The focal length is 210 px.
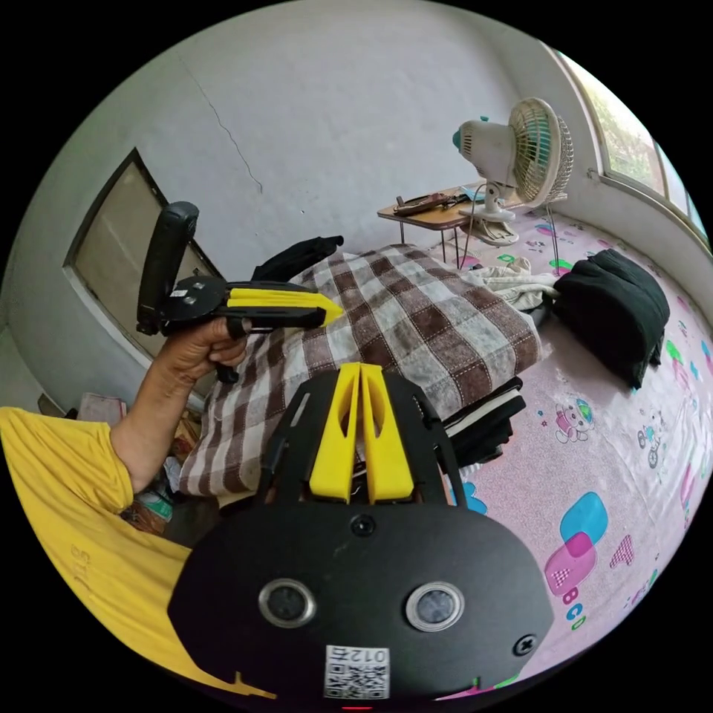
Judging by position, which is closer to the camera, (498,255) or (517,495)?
(517,495)

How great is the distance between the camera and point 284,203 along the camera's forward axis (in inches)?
34.53

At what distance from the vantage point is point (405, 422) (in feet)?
0.263

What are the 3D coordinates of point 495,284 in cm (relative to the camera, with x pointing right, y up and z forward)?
(54.6, 31.3, 68.3)

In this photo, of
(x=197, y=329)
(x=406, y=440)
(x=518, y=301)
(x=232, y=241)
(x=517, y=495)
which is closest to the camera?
(x=406, y=440)

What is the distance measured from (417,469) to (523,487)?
615 mm

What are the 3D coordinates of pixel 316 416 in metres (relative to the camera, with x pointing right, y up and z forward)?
(-0.017, -0.022, 0.083)

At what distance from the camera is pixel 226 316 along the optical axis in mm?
146

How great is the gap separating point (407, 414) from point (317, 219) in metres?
1.270

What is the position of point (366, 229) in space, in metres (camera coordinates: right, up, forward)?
(0.058, 0.835, 1.149)

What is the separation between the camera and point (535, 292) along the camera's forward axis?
0.613 m

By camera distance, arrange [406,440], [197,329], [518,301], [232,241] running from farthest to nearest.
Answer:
[232,241] > [518,301] > [197,329] > [406,440]

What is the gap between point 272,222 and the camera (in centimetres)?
92.6

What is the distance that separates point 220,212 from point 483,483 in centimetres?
155.5

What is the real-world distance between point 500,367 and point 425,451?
143mm

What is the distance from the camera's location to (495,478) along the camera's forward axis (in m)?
0.440

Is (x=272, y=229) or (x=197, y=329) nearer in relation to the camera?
(x=197, y=329)

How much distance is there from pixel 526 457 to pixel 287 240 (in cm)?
143.4

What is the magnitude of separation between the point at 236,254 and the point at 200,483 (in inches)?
46.42

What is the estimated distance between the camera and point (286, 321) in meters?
0.166

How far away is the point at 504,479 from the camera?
42.7 cm

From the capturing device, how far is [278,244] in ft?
3.371

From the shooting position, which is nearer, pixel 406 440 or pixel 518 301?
pixel 406 440
